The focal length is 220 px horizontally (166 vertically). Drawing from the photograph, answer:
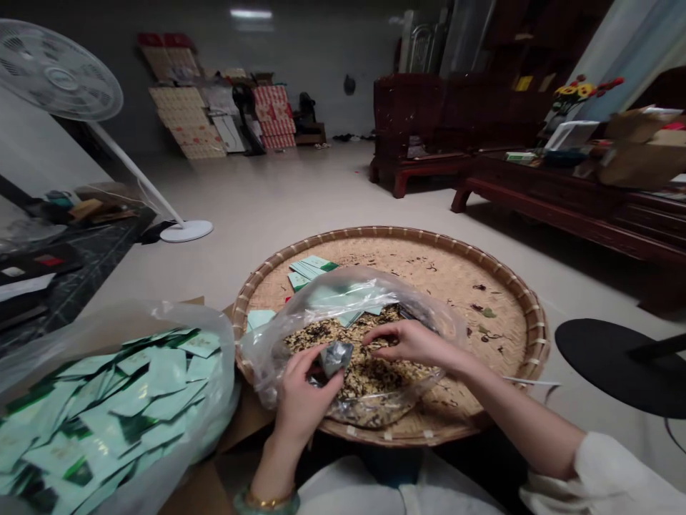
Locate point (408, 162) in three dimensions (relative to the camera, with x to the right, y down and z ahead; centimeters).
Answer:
(55.3, -103.7, 182.4)

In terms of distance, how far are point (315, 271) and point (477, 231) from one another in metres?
1.483

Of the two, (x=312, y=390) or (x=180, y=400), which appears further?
(x=180, y=400)

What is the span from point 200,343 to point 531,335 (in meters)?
0.694

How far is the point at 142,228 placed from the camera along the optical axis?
1.869m

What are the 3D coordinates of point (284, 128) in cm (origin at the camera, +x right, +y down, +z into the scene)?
(-111.5, -329.2, 431.7)

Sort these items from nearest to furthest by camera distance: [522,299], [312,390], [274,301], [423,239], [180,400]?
[312,390] → [180,400] → [522,299] → [274,301] → [423,239]

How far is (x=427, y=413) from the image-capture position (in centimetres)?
35.9

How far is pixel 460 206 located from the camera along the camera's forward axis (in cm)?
179.3

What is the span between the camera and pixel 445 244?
2.281 ft

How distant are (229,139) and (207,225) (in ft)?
11.405

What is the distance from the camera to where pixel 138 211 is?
1.944m

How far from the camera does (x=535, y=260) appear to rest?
1348 millimetres

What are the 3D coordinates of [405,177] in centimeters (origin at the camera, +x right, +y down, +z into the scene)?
(53.5, -90.2, 186.7)

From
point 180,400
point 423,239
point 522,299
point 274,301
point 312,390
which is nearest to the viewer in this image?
point 312,390

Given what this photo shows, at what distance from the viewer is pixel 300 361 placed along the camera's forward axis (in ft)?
1.043

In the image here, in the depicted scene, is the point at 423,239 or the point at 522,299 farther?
the point at 423,239

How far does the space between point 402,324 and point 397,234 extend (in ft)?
1.668

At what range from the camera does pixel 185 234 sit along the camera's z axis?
176.2 cm

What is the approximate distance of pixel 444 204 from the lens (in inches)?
76.15

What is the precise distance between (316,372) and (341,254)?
464mm

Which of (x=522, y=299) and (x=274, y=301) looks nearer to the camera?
(x=522, y=299)

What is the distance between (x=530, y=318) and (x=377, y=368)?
0.350 m
